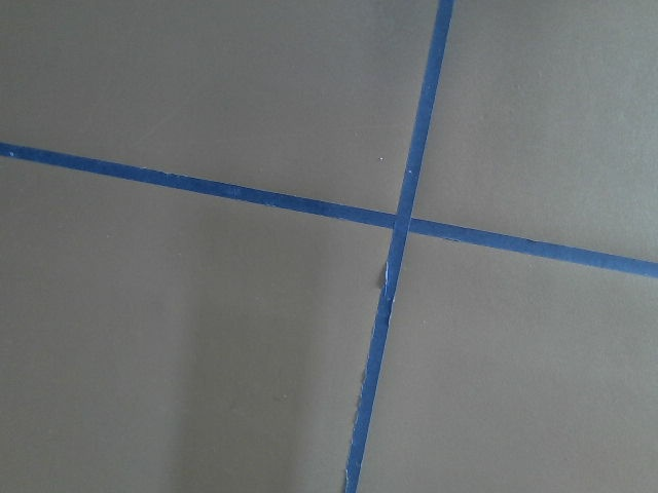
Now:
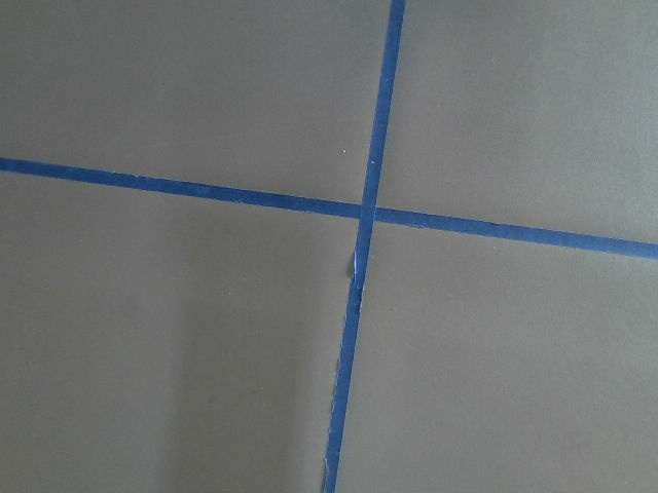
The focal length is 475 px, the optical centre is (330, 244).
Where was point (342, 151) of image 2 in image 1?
[380, 158]
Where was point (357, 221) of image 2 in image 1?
[390, 231]
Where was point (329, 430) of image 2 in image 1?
[351, 442]
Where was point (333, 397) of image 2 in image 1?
[357, 409]
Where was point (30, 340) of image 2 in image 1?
[51, 334]
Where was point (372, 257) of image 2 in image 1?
[405, 268]
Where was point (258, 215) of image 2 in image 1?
[290, 219]
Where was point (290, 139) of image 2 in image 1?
[326, 143]
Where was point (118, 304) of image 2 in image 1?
[143, 303]
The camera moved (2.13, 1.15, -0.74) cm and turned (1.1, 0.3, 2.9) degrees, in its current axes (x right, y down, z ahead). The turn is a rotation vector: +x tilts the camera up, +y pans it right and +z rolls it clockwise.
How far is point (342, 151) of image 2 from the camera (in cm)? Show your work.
In image 1: (380, 158)
Lens distortion: small
Without the rotation = (380, 158) rotated by (-1.1, -0.3, -2.9) degrees = (373, 165)
Parallax in x = 373 - 342 = 31 px
Pixels from centre = 373 - 330 = 43 px
Depth = (focal length · move right - pixels from centre · move ahead) / parallax = (475 · 2.13 - 43 · (-0.74)) / 31 = (1011.75 - (-31.82)) / 31 = 1043.57 / 31 = 33.7 cm
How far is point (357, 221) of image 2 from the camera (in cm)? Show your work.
In image 1: (390, 231)
Lens distortion: small
Without the rotation = (390, 231) rotated by (-1.1, -0.3, -2.9) degrees = (387, 237)
Parallax in x = 387 - 357 = 30 px
Pixels from centre = 387 - 330 = 57 px
Depth = (focal length · move right - pixels from centre · move ahead) / parallax = (475 · 2.13 - 57 · (-0.74)) / 30 = (1011.75 - (-42.18)) / 30 = 1053.93 / 30 = 35.1 cm
